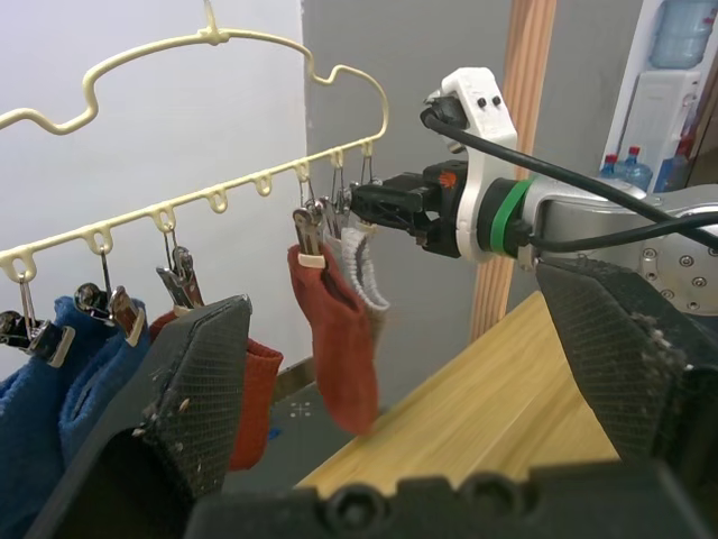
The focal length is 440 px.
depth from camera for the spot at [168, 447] 6.4 centimeters
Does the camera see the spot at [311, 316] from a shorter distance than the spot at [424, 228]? no
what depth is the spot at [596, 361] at 8.2 centimeters
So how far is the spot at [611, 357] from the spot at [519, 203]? 20.2 centimeters
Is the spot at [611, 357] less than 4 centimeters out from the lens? no
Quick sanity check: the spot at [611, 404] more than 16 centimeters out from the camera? no
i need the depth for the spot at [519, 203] 26.4 centimeters
